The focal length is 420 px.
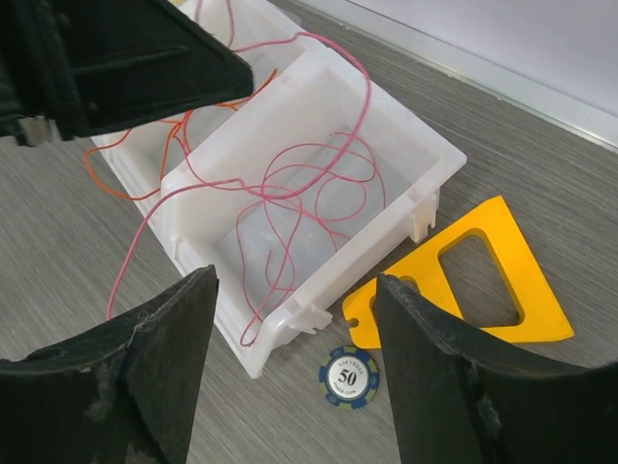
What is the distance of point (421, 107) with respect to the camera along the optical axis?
332 mm

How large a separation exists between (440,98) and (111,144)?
27.1 cm

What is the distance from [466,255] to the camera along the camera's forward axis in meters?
0.285

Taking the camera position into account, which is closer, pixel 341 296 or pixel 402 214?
pixel 402 214

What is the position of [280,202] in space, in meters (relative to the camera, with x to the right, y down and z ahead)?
(-0.023, -0.023, 0.333)

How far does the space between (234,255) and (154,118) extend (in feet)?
0.558

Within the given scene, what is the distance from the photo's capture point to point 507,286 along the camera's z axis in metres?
0.265

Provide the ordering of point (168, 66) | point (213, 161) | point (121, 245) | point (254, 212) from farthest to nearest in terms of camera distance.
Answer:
point (121, 245) → point (254, 212) → point (213, 161) → point (168, 66)

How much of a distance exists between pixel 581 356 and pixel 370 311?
12.7 centimetres

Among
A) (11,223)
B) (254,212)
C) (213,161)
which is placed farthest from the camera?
(11,223)

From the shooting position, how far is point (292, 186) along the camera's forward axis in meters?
0.334

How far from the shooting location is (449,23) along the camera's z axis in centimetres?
34.4

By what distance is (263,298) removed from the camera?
31.2 centimetres

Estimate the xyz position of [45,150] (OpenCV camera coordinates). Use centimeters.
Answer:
(-27.9, -8.6, 43.6)

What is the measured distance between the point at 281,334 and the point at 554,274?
17.7cm

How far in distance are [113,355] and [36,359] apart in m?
0.012

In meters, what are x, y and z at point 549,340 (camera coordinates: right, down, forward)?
(0.139, 0.063, 0.243)

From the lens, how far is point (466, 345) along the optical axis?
0.082 metres

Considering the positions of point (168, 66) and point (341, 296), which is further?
point (341, 296)

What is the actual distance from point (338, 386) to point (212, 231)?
145mm

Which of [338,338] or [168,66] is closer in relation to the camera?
[168,66]

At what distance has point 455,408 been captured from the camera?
7.2 centimetres

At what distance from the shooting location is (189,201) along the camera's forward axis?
0.280 metres
